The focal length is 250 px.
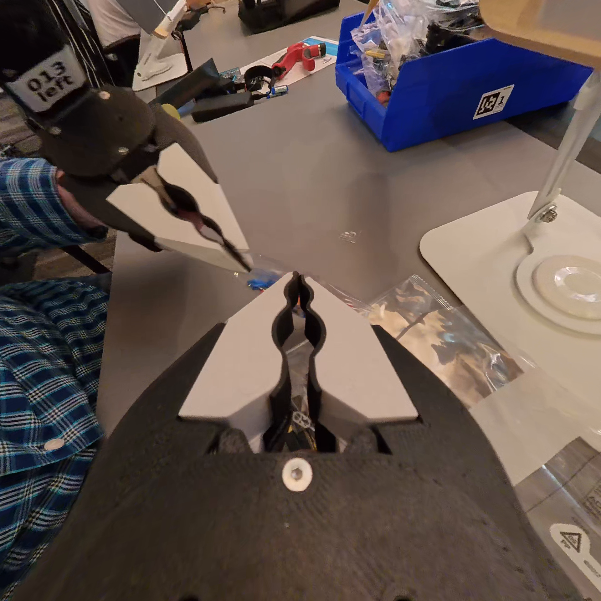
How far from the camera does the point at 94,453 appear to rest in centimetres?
19.8

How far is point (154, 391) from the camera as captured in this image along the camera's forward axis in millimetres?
69

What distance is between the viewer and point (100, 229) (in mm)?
278

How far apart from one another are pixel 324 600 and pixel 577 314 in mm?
271

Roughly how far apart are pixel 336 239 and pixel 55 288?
0.36 meters

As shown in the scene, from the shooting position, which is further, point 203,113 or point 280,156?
point 203,113

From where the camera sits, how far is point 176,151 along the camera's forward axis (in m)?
0.18

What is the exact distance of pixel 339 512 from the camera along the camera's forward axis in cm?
4.5

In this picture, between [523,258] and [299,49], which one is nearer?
[523,258]

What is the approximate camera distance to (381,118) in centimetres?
32.0

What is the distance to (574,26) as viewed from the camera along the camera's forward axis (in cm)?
12.0

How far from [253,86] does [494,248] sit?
63.4cm

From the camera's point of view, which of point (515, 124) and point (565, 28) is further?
point (515, 124)

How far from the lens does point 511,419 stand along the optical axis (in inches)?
6.40

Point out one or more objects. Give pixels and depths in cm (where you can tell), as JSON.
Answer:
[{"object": "bag film", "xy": [269, 263]}, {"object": "blue bin", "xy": [455, 91], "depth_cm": 30.4}]

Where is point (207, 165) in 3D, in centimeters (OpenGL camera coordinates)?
(-6.7, 9.7, -18.0)

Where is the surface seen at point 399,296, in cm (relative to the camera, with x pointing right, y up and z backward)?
(9.5, 0.3, -24.3)

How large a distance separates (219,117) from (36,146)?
324.7 centimetres
